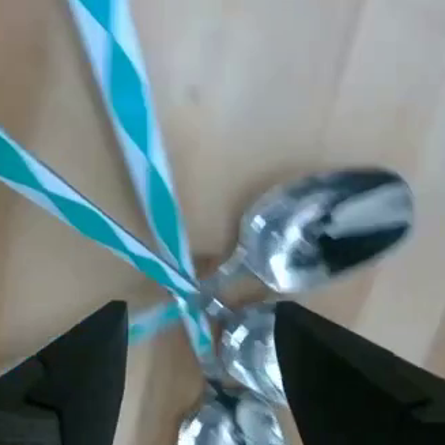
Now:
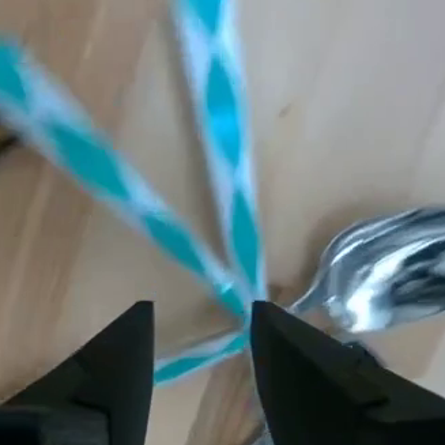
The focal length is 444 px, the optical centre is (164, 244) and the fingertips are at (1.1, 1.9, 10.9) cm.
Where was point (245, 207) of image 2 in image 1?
[164, 188]
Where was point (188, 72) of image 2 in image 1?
[91, 67]
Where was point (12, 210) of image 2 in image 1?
out of view
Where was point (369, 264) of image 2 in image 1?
[284, 228]
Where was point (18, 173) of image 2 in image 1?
out of view
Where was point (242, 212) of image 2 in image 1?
[161, 194]
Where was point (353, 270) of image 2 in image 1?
[269, 235]
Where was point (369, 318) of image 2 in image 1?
[291, 278]
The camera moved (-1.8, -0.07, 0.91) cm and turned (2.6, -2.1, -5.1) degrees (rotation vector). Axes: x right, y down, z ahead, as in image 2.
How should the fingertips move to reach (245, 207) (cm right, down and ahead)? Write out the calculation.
Same point in image 1: (164, 188)
Lens distortion: small
Corrected for the turn = (164, 188) rotated by (-2.6, 2.1, 5.1) degrees = (184, 209)
Parallax in x = 184 - 245 = -61 px
Pixels from centre = 184 - 164 = 20 px
Depth = (focal length * move right - pixels from centre * move ahead) / parallax = (444 * (-1.8) - 20 * 0.91) / (-61) = (-799.2 - 18.2) / (-61) = -817.4 / (-61) = 13.4 cm
Right of the camera = (x - centre x) * depth / focal length = (245 - 164) * 13.4 / 444 = 2.4 cm
Down from the camera = (y - centre y) * depth / focal length = (207 - 244) * 13.4 / 444 = -1.1 cm
Offset = (right, down, depth) - fingertips = (2.4, -1.1, 13.4) - (1.1, 1.9, 10.9) = (1.3, -3.0, 2.5) cm
Is that point where the fingertips would close? no
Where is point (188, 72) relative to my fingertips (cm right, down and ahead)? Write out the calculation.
Same point in image 1: (91, 67)
Lens distortion: small
Corrected for the turn = (91, 67) rotated by (-2.6, 2.1, 5.1) degrees = (123, 86)
Parallax in x = 123 - 188 = -65 px
Pixels from centre = 123 - 164 = -41 px
Depth = (focal length * move right - pixels from centre * move ahead) / parallax = (444 * (-1.8) - (-41) * 0.91) / (-65) = (-799.2 - (-37.31)) / (-65) = -761.89 / (-65) = 11.7 cm
Right of the camera = (x - centre x) * depth / focal length = (188 - 164) * 11.7 / 444 = 0.6 cm
Down from the camera = (y - centre y) * depth / focal length = (72 - 244) * 11.7 / 444 = -4.5 cm
Offset = (right, down, depth) - fingertips = (0.6, -4.5, 11.7) - (1.1, 1.9, 10.9) = (-0.5, -6.4, 0.8) cm
Is that point where the fingertips would close? no
